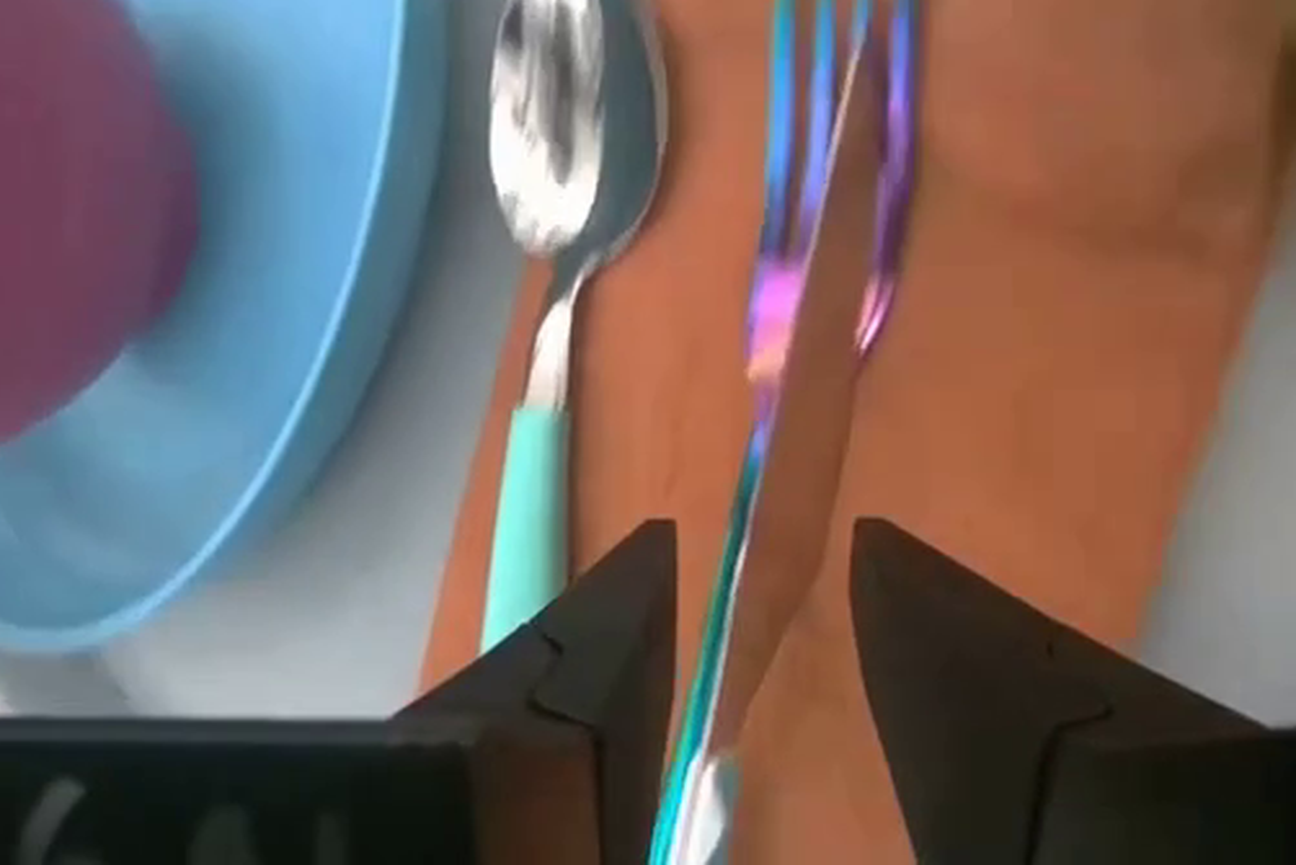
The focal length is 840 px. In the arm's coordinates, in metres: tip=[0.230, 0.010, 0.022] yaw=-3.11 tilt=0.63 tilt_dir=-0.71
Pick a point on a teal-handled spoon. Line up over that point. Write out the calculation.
Teal-handled spoon: pixel (558, 169)
Where the gripper would land: (836, 530)
Gap right in the image: about -0.049 m
Gap up in the image: about 0.064 m
Image right, in the arm's axes = (cos(yaw), sin(yaw)) = (cos(-3.11), sin(-3.11)) = (-1.000, -0.032)
Image up, in the arm's axes = (-sin(yaw), cos(yaw)) = (0.032, -1.000)
Move = gap right * image right + gap up * image up = -0.049 * (-1.000, -0.032) + 0.064 * (0.032, -1.000) = (0.051, -0.062) m
New position = tip + move = (0.230, 0.010) + (0.051, -0.062) = (0.281, -0.052) m
Length of the move = sqrt(0.051^2 + (-0.062)^2) = 0.080 m
Lined up to begin with (within 0.02 m)? 0.080 >= 0.02, so no
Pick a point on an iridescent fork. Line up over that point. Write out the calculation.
Iridescent fork: pixel (824, 55)
Where the gripper would land: (836, 530)
Gap right in the image: about -0.001 m
Gap up in the image: about 0.076 m
Image right, in the arm's axes = (cos(yaw), sin(yaw)) = (cos(-3.11), sin(-3.11)) = (-1.000, -0.032)
Image up, in the arm's axes = (-sin(yaw), cos(yaw)) = (0.032, -1.000)
Move = gap right * image right + gap up * image up = -0.001 * (-1.000, -0.032) + 0.076 * (0.032, -1.000) = (0.003, -0.076) m
New position = tip + move = (0.230, 0.010) + (0.003, -0.076) = (0.233, -0.066) m
Length of the move = sqrt(0.003^2 + (-0.076)^2) = 0.076 m
Lined up to begin with (within 0.02 m)? 0.076 >= 0.02, so no
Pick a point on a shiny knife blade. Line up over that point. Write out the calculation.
Shiny knife blade: pixel (791, 427)
Where the gripper would land: (836, 530)
Gap right in the image: about -0.005 m
Gap up in the image: about 0.016 m
Image right, in the arm's axes = (cos(yaw), sin(yaw)) = (cos(-3.11), sin(-3.11)) = (-1.000, -0.032)
Image up, in the arm's axes = (-sin(yaw), cos(yaw)) = (0.032, -1.000)
Move = gap right * image right + gap up * image up = -0.005 * (-1.000, -0.032) + 0.016 * (0.032, -1.000) = (0.006, -0.016) m
New position = tip + move = (0.230, 0.010) + (0.006, -0.016) = (0.236, -0.006) m
Length of the move = sqrt(0.006^2 + (-0.016)^2) = 0.017 m
Lined up to begin with (within 0.02 m)? 0.017 < 0.02, so yes
